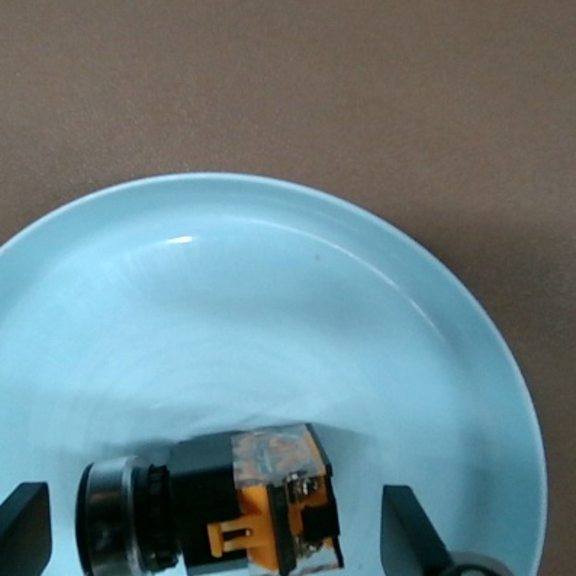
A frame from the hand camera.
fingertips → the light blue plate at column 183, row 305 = 6.2 cm
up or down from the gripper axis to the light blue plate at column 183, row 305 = up
